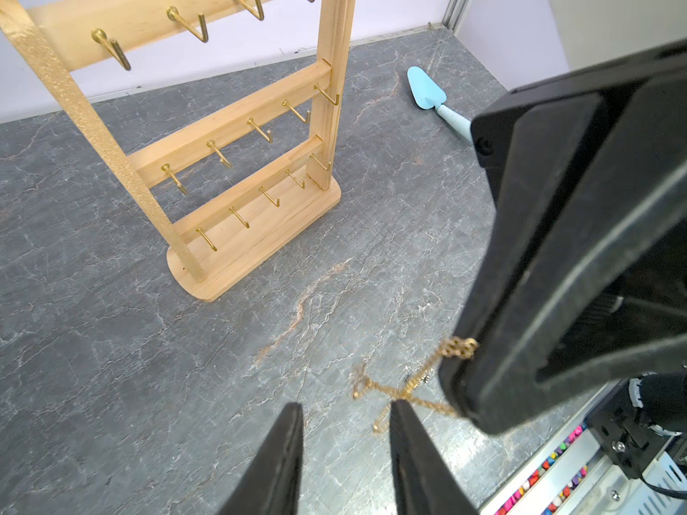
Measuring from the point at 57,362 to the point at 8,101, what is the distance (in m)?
0.401

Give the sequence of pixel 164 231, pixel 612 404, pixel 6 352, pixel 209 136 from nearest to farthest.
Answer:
pixel 209 136 → pixel 164 231 → pixel 6 352 → pixel 612 404

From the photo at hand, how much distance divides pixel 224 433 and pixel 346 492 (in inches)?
5.51

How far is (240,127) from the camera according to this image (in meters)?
0.253

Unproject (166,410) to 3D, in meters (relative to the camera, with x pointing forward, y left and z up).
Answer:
(0.308, 0.188, -0.152)

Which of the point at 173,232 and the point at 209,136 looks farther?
the point at 173,232

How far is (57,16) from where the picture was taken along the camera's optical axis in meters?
0.132

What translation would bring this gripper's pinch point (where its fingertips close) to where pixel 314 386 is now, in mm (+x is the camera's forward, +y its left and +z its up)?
(242, 33, -91)

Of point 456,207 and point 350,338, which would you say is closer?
point 350,338

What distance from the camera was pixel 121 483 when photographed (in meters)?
0.279

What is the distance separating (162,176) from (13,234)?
0.975ft

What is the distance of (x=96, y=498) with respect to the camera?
10.72 inches

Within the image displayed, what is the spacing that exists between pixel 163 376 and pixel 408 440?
1.096 ft

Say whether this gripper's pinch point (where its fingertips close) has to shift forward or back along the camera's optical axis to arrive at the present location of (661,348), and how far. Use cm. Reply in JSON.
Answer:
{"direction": "back", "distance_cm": 3.0}

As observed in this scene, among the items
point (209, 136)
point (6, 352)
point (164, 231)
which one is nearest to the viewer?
point (209, 136)

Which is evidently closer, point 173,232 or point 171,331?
point 173,232

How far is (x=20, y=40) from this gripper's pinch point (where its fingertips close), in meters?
0.197

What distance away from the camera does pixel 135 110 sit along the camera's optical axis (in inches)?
18.19

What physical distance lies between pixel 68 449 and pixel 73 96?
0.315 meters

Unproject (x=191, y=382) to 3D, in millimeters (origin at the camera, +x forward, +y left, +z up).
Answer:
(322, 169, -129)

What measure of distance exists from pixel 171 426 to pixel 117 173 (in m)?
0.246

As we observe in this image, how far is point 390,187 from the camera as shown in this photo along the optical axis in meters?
0.474

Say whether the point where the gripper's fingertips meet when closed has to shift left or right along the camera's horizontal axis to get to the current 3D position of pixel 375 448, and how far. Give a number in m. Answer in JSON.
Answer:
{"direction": "right", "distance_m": 0.036}

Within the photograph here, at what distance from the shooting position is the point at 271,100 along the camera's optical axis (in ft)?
0.844

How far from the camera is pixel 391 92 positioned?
57.0 cm

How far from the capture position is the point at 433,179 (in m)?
0.494

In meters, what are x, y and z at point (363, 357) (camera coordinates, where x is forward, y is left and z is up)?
(0.359, -0.024, -0.115)
